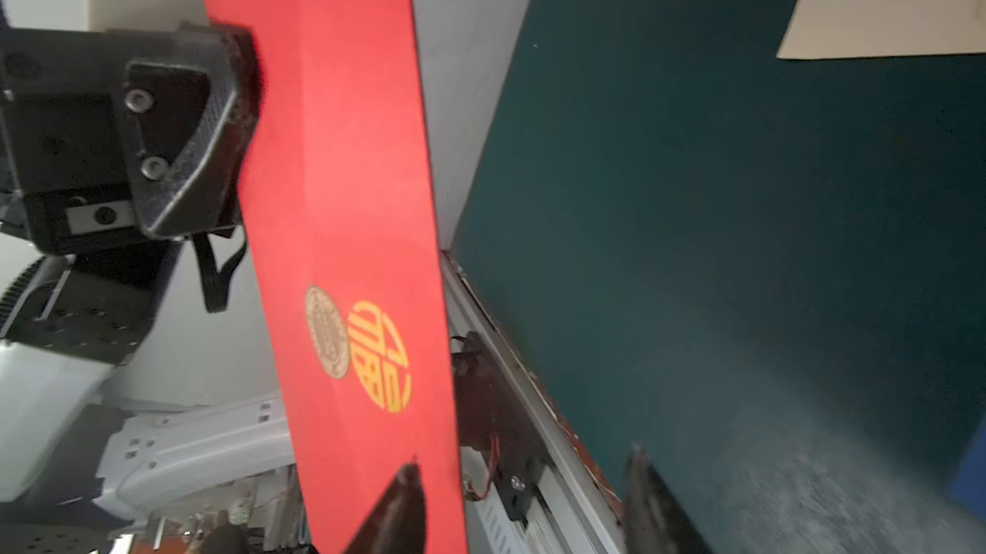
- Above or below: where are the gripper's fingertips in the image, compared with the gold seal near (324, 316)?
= below
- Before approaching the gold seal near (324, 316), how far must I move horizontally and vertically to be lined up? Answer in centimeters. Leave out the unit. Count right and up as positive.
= (-5.5, 0.6)
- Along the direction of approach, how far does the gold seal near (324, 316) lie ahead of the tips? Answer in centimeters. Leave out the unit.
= 4.6
